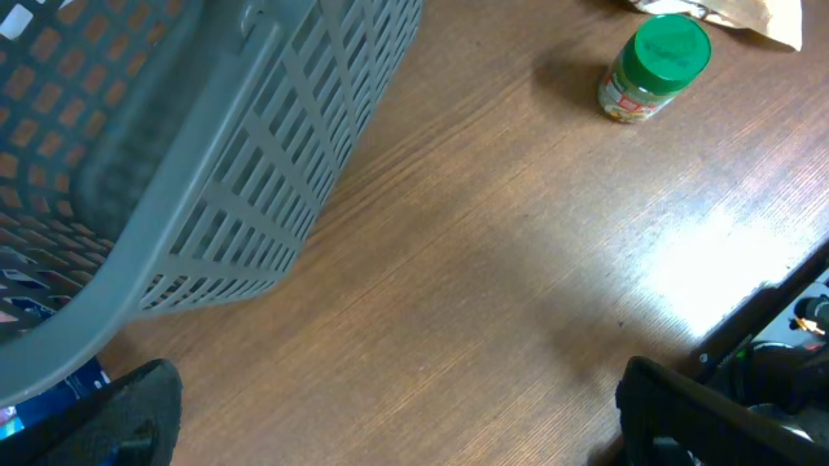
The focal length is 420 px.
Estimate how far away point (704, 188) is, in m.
0.420
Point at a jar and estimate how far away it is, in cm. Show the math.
Position in the image: (663, 58)
Edge pixels: (627, 44), (677, 93)
Size in pixels = √((677 - 627)² + (93 - 44)²) = 70 px
Physical size ≈ 6.1 cm
Depth = focal length · physical size / size in pixels = 420 · 6.1 / 70 = 36.6 cm
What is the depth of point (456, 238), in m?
0.416
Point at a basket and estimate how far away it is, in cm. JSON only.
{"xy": [176, 143], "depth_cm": 14.3}
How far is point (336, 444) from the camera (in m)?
0.382
